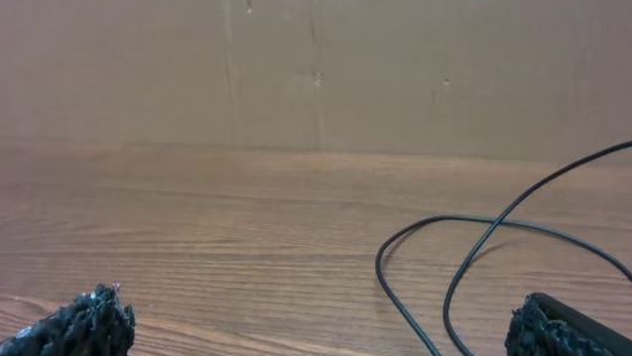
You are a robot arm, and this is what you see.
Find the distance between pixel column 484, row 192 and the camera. 19.9 inches
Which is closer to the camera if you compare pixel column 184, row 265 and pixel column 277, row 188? pixel column 184, row 265
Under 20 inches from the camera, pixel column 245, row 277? yes
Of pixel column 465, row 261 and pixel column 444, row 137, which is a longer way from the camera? pixel column 444, row 137
